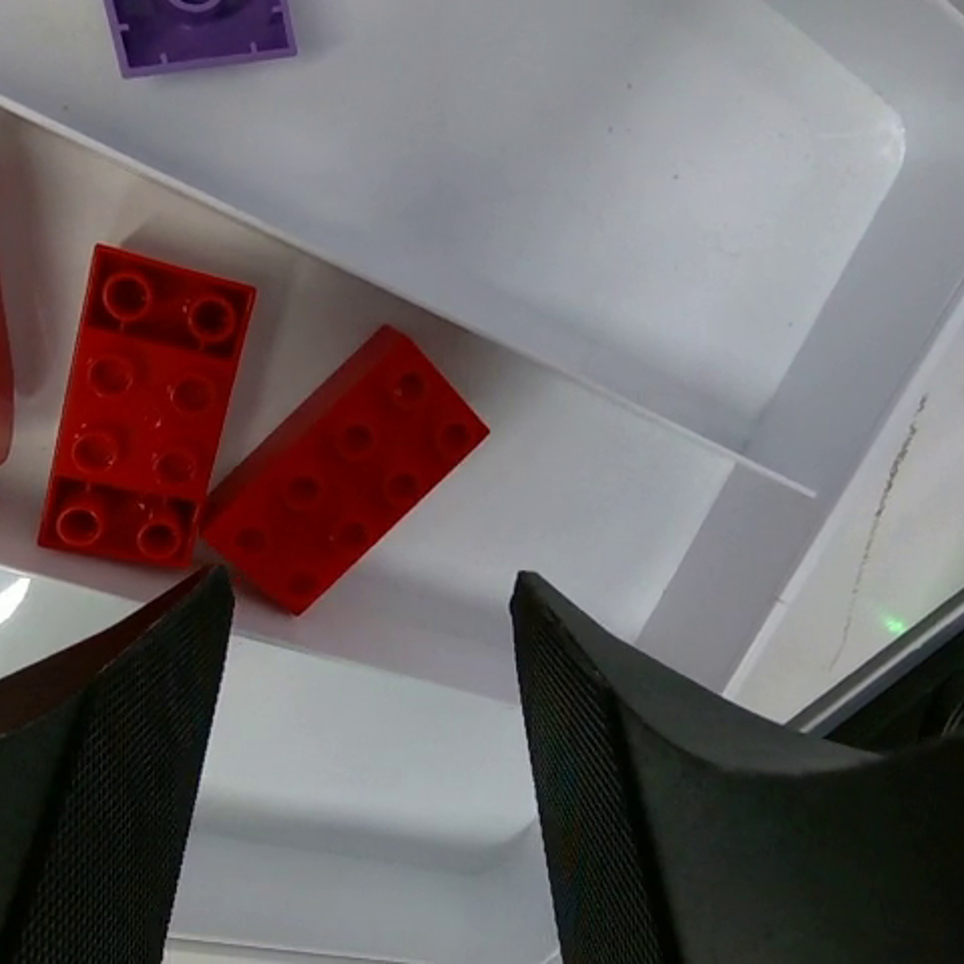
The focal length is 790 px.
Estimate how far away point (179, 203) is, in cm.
15.9
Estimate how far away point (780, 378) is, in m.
0.220
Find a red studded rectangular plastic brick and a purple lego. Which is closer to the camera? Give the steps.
Red studded rectangular plastic brick: pixel (386, 430), depth ≈ 17.1 cm
Purple lego: pixel (163, 35), depth ≈ 13.7 cm
Compare the depths: 13.7 < 17.1
Closer: purple lego
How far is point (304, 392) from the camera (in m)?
0.182
